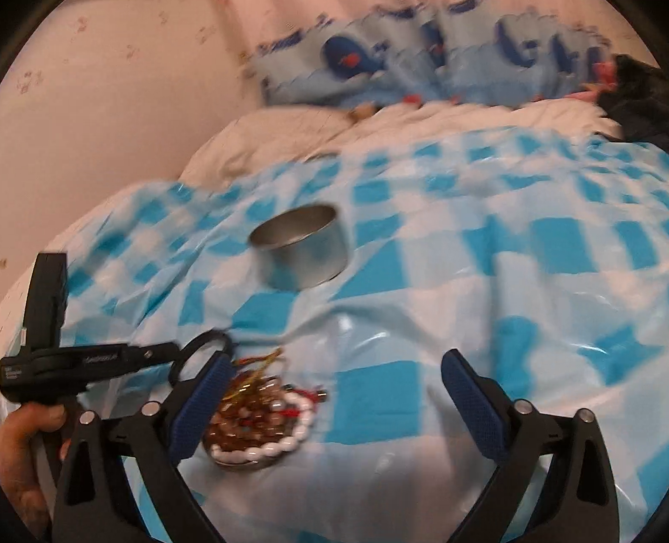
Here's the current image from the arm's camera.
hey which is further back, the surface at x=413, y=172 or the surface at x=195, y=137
the surface at x=195, y=137
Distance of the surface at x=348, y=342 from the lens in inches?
6.7 inches
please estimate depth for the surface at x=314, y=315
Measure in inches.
7.3 inches
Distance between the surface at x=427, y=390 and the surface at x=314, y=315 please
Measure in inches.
3.7 inches
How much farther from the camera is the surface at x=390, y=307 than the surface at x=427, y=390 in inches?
1.5 inches
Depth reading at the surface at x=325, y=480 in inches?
3.8 inches
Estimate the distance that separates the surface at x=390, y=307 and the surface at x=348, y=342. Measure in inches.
1.4 inches
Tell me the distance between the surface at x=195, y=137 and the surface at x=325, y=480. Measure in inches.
48.5 inches
